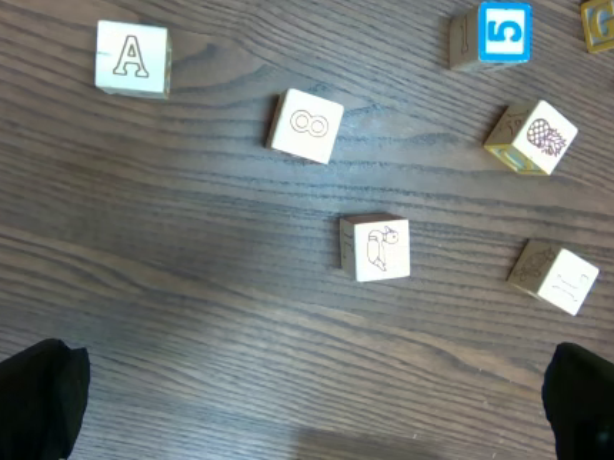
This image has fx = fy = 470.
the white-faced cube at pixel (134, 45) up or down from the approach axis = up
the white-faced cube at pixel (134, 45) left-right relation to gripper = left
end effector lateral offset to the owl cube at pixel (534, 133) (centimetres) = 12.7 right
